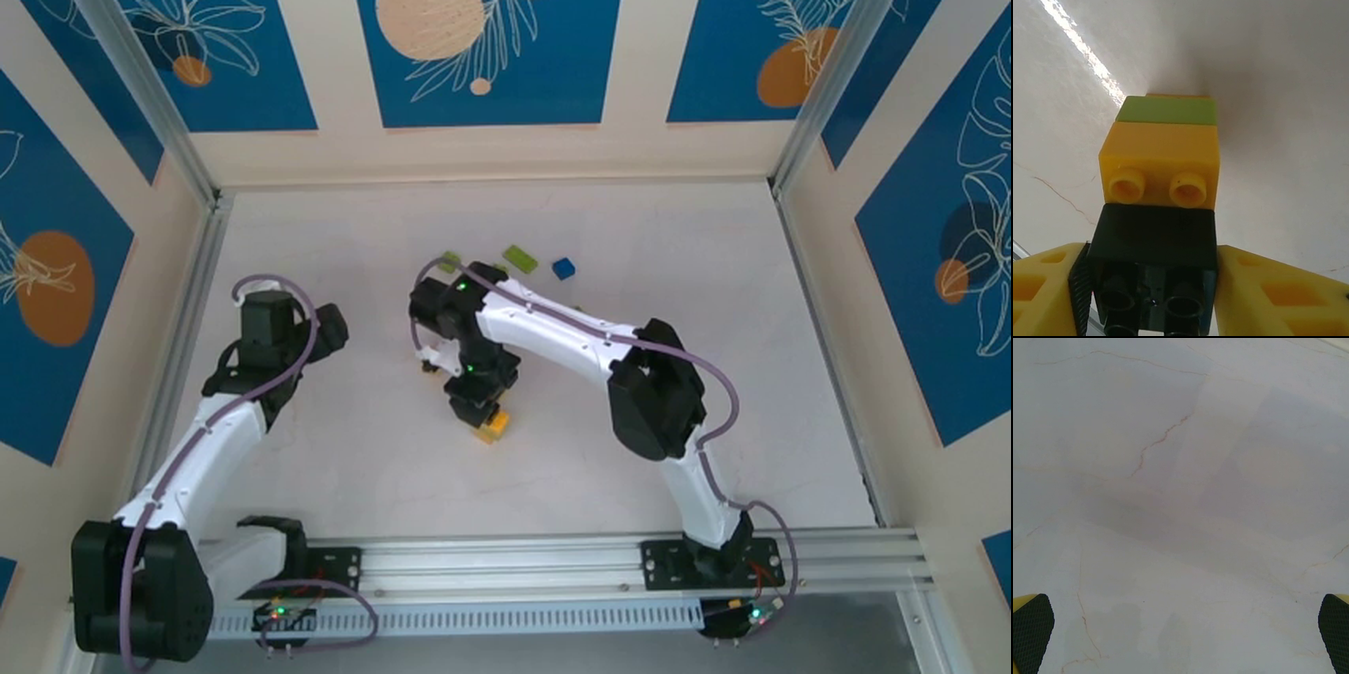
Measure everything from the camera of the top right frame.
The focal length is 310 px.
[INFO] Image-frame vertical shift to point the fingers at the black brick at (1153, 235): up
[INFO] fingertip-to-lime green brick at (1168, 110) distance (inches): 2
